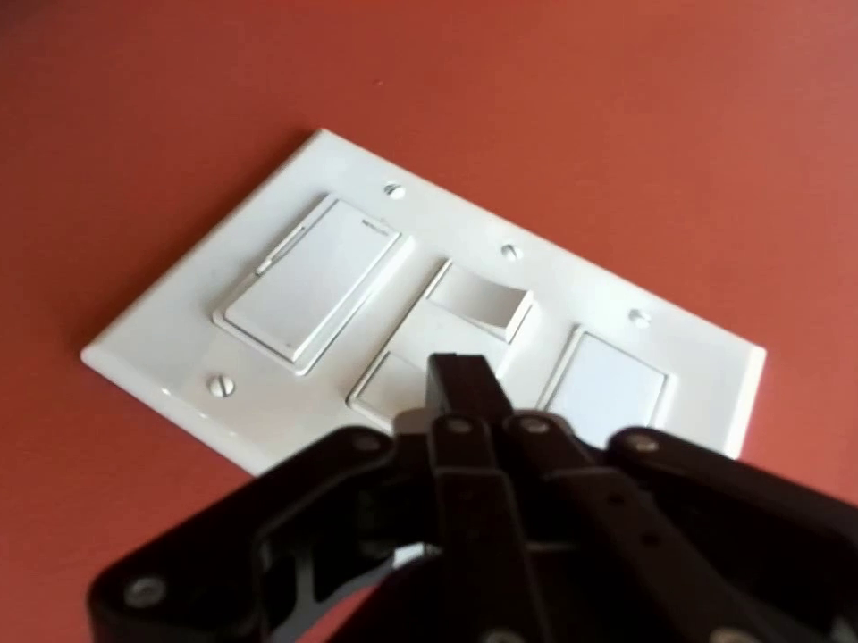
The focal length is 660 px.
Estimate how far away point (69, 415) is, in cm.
17.6
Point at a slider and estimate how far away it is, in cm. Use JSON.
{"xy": [264, 267], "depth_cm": 19.9}
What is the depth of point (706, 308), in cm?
21.8
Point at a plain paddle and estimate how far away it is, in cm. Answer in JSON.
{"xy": [606, 384], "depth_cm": 19.5}
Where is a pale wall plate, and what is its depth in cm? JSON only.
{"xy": [168, 358], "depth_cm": 18.0}
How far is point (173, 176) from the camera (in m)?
0.226
